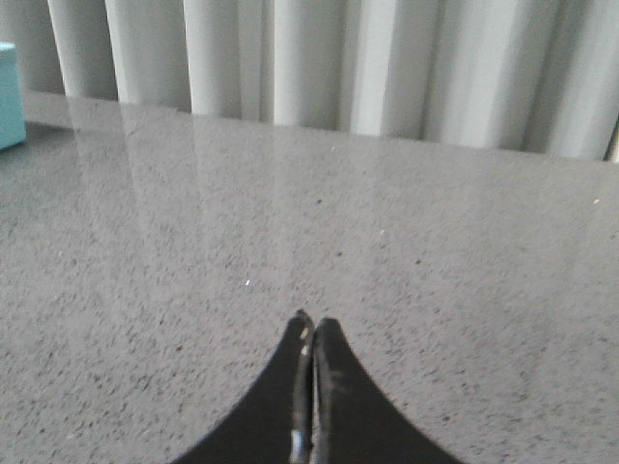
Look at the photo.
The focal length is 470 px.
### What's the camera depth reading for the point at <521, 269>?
354 mm.

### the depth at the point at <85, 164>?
500 mm.

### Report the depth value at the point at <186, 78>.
712 mm.

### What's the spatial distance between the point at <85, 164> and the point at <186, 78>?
266 mm.

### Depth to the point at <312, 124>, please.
677 mm.

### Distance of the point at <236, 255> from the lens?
356 mm.

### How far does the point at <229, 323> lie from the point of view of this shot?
289 mm.

